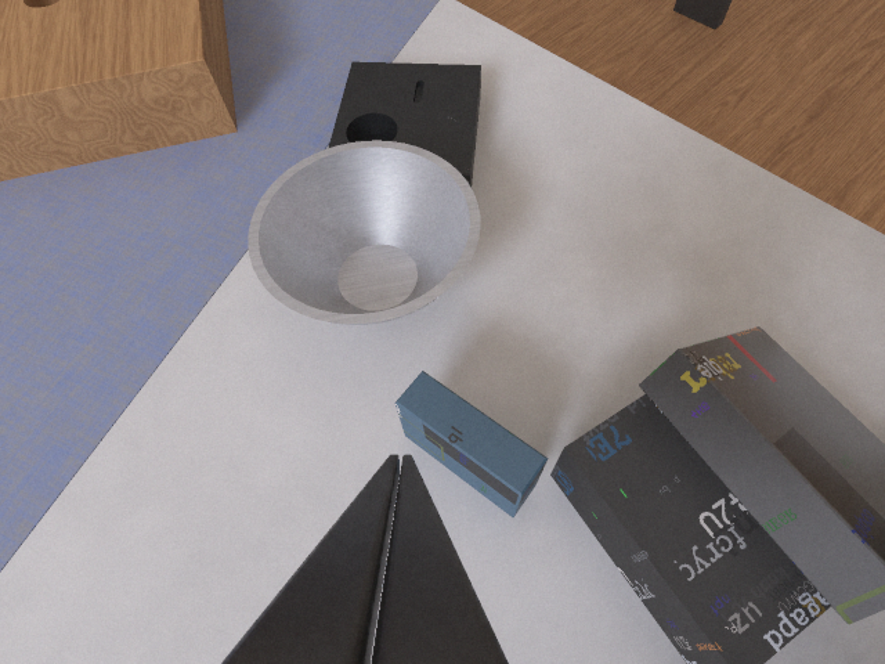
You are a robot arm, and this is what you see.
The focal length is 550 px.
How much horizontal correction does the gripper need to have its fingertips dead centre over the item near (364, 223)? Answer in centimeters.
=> 11.2
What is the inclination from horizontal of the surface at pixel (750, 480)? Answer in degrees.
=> 53
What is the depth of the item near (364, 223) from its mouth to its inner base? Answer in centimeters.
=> 3.7
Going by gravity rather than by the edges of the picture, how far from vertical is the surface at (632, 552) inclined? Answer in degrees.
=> 0
